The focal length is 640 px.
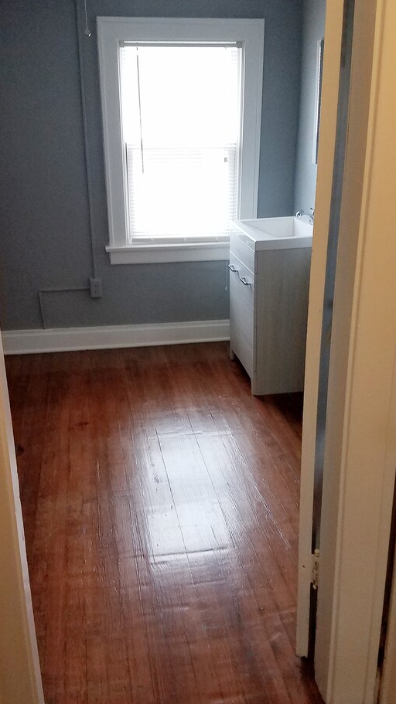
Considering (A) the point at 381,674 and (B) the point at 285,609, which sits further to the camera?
(B) the point at 285,609

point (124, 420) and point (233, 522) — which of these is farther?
point (124, 420)

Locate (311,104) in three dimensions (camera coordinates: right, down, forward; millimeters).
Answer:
(694, -1514, 3930)

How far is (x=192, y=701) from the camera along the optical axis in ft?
5.57

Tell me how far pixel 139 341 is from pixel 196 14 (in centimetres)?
210

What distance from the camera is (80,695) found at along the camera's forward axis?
1.72 meters

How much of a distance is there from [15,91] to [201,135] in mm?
1165

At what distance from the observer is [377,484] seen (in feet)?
4.76

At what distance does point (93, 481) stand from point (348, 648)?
1502mm

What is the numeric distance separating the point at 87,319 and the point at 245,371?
47.0 inches

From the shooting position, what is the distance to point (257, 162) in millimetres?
4223

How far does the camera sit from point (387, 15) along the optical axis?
3.77 feet

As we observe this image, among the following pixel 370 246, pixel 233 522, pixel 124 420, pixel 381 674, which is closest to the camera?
pixel 370 246

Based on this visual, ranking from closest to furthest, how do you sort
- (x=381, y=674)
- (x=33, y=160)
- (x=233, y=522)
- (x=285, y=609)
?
(x=381, y=674), (x=285, y=609), (x=233, y=522), (x=33, y=160)

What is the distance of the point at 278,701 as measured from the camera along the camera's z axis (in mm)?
1680

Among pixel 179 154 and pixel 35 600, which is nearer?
pixel 35 600

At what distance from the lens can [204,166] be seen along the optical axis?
4.20 m

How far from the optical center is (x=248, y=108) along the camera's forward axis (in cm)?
410

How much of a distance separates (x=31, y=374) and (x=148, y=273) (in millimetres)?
1044

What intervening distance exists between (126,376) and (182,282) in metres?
0.85

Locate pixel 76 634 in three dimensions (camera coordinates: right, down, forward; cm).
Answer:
(-37, 86, 193)

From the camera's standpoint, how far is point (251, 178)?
425 centimetres

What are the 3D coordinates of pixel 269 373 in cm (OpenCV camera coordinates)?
(40, 12, 359)
